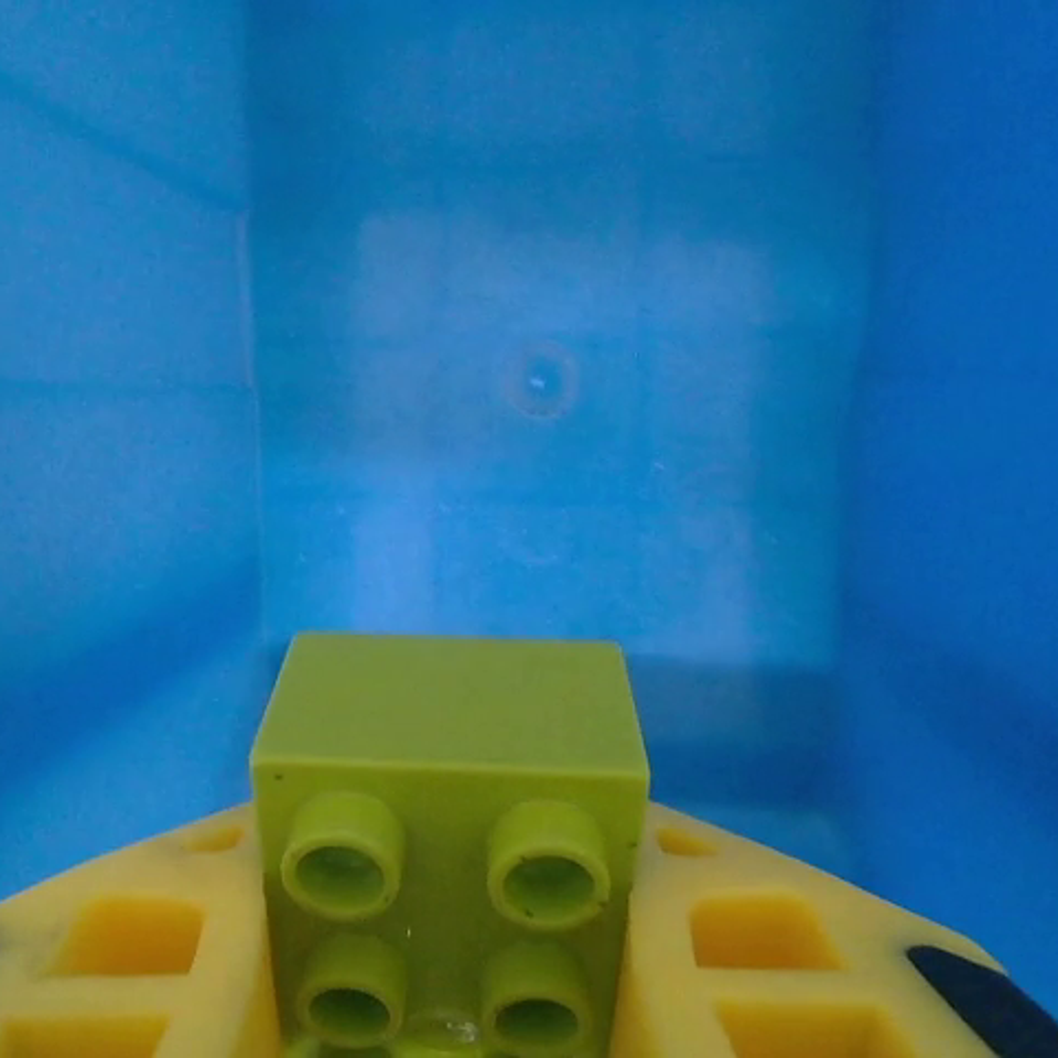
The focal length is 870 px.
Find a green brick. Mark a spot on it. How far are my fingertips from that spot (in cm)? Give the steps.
Where the fingertips would meet: at (443, 855), depth ≈ 9.3 cm
Green brick: at (452, 783), depth ≈ 6.6 cm
Ahead = object depth - fingertip depth = 6.6 - 9.3 = -2.7 cm
Right of the fingertips ≈ 0.0 cm
Down from the fingertips ≈ -1.6 cm
Distance = sqrt(ahead^2 + right^2 + down^2) = sqrt((-2.7)^2 + 0.0^2 + (-1.6)^2) = 3.1 cm
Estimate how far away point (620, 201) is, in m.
0.173
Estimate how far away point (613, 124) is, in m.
0.171
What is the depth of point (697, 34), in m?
0.165
